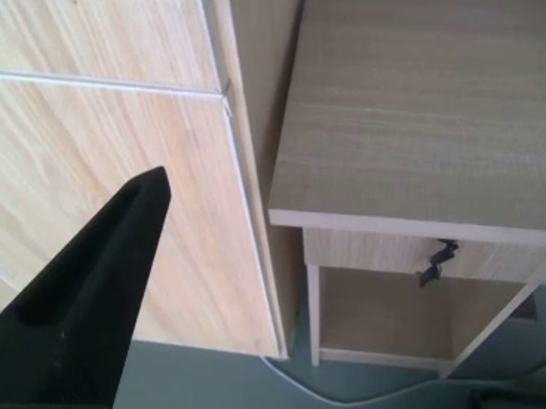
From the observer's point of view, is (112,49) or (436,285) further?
(436,285)

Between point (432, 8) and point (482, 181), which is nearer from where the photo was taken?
point (482, 181)

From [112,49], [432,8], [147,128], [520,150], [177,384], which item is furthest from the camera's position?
[177,384]

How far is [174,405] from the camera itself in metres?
1.047

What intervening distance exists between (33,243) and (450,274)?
20.95 inches

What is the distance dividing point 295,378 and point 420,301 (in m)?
0.307

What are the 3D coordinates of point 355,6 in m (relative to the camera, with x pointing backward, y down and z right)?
(-0.597, -0.239, 0.099)

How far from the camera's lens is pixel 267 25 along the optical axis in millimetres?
447

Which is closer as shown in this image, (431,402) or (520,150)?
(520,150)

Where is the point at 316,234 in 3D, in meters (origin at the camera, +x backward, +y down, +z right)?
(-0.506, 0.032, 0.044)

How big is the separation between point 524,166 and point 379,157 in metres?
0.137

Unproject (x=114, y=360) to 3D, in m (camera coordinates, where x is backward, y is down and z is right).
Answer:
(-0.101, 0.031, -0.031)

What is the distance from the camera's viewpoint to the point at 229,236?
0.571m

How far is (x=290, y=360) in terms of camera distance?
1069mm

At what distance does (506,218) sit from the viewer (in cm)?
42.5

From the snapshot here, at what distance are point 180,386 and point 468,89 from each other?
84.7cm

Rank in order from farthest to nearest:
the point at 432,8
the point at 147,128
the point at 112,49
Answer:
the point at 432,8, the point at 147,128, the point at 112,49

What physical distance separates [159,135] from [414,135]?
0.241 meters

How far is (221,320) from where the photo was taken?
0.835m

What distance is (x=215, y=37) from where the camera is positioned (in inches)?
13.44

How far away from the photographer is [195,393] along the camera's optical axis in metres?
1.055

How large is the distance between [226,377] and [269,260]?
53.4 cm

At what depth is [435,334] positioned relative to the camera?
3.153ft
